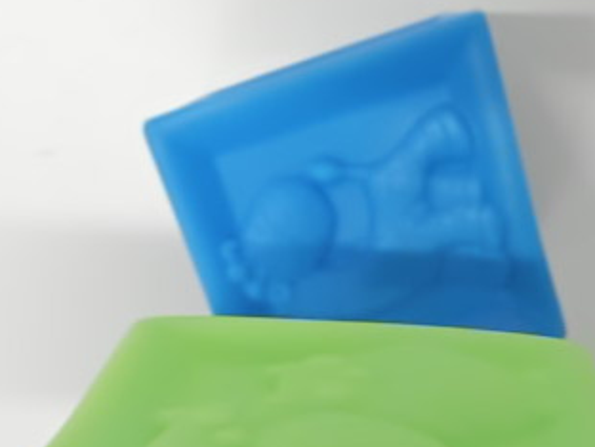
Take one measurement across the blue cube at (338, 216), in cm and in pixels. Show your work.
Real size ≈ 5.3 cm
Edges: (192, 253), (523, 170)
Size in pixels = √((523 - 192)² + (253 - 170)²) = 341 px
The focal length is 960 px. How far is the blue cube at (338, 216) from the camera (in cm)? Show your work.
Distance = focal length · real size / size in pixels = 960 · 5.3 / 341 = 14.9 cm
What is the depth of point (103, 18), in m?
0.191
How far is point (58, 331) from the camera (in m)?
0.209
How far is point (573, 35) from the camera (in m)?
0.191
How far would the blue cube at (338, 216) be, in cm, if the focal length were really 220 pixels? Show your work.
Distance = focal length · real size / size in pixels = 220 · 5.3 / 341 = 3.4 cm
